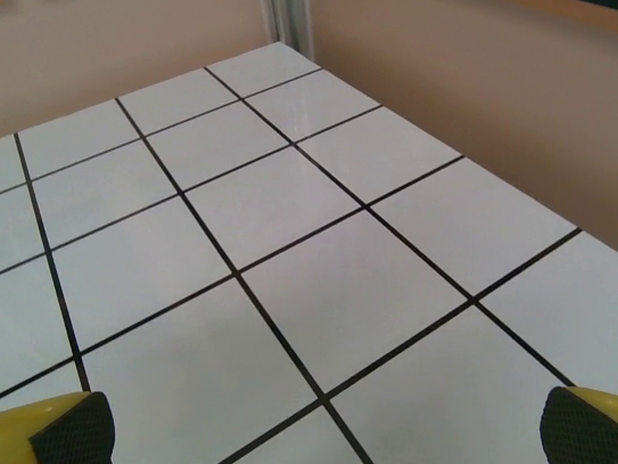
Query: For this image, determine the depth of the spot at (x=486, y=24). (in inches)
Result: Roughly 12.5 inches from the viewpoint.
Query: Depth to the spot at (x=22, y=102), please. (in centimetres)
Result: 45.1 centimetres from the camera.
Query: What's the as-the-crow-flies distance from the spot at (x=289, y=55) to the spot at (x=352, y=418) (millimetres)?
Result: Around 415 millimetres.
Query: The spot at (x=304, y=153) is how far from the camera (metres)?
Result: Roughly 0.370 metres.
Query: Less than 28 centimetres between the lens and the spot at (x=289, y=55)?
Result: no
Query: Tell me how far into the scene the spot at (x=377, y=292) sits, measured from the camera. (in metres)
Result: Roughly 0.261 metres.
